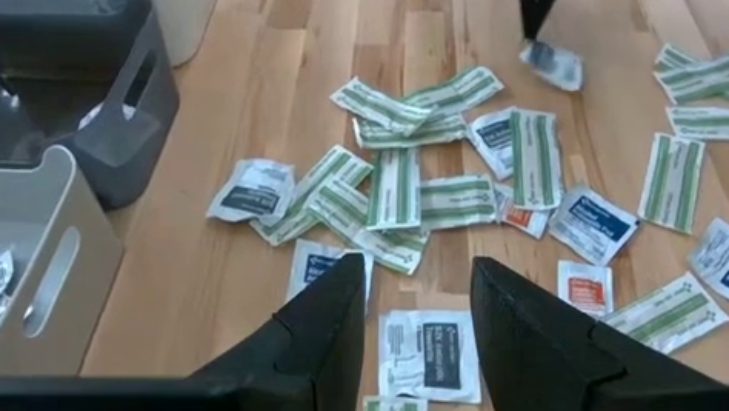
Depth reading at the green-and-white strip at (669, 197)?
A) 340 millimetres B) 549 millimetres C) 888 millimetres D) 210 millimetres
A) 340 millimetres
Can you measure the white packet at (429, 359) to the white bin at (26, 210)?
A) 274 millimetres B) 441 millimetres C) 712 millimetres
A) 274 millimetres
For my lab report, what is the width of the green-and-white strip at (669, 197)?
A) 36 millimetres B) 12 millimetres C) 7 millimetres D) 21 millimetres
A) 36 millimetres
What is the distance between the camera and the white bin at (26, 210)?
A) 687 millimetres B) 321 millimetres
B) 321 millimetres
